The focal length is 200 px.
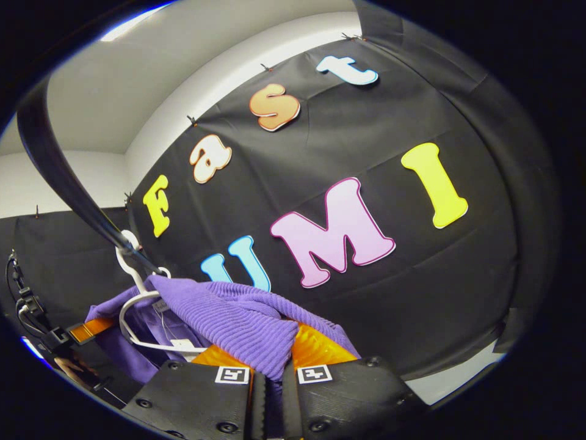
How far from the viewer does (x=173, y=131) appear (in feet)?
4.229

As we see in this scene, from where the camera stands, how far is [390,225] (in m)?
0.518

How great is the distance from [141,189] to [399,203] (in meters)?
1.341

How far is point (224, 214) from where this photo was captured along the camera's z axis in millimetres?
720

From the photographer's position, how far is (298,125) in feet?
2.065

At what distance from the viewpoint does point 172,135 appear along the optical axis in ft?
4.225

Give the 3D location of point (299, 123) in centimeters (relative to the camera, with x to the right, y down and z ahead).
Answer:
(3.2, -39.6, 62.8)

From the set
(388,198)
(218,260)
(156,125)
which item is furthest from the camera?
(156,125)

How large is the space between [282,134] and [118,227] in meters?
1.155

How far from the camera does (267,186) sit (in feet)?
2.178

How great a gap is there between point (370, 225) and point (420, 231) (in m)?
0.161

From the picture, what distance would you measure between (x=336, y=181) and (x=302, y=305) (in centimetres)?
48.1

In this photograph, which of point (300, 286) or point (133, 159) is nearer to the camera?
point (300, 286)

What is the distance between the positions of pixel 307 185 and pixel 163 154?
2.882ft

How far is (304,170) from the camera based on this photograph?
61.8cm

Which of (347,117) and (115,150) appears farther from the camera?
(115,150)

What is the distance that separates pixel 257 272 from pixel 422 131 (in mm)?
796

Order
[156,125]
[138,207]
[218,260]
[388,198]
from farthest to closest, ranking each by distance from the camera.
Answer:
[156,125] → [138,207] → [218,260] → [388,198]

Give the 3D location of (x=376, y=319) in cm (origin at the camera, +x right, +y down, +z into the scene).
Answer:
(29.4, 37.3, 53.4)

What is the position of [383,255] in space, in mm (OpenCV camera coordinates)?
(270, 114, 525)

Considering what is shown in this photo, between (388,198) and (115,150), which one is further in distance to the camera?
(115,150)

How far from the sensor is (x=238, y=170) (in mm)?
707

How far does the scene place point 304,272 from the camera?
0.607 meters
